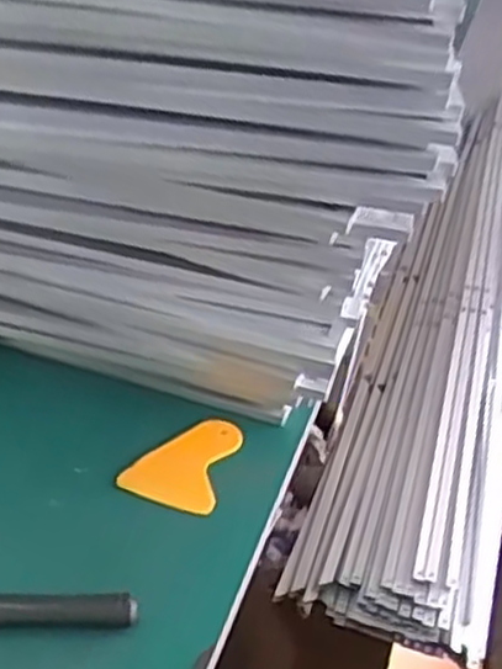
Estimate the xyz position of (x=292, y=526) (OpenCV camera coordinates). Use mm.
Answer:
(57, 259, 1224)

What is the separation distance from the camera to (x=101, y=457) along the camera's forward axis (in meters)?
0.666

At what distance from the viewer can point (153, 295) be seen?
68.6 centimetres

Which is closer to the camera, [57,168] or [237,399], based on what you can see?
[57,168]

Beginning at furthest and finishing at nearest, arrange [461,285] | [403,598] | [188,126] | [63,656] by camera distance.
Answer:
1. [461,285]
2. [403,598]
3. [188,126]
4. [63,656]

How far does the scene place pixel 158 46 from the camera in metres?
0.558

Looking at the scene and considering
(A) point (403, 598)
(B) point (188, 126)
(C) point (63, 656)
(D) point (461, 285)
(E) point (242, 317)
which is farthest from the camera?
(D) point (461, 285)

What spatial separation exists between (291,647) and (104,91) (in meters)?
0.812

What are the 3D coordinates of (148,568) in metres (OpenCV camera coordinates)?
(-0.066, 0.151, 0.577)

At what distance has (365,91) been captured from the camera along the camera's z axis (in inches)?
22.20

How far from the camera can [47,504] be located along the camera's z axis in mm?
630

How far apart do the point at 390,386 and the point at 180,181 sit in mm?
493

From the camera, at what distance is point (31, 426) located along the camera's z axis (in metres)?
0.692

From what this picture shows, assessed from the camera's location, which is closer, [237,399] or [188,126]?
[188,126]

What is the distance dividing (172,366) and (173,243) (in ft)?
0.320

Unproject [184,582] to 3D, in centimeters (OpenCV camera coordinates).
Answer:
(-4.2, 15.6, 56.6)

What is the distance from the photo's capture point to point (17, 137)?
1.999 feet

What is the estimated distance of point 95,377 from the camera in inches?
29.36

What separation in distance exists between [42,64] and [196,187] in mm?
119

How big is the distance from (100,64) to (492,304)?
2.255 ft

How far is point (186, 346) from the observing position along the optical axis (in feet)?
2.249

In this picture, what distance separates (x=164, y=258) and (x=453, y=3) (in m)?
0.249

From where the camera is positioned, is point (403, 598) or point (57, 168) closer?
point (57, 168)
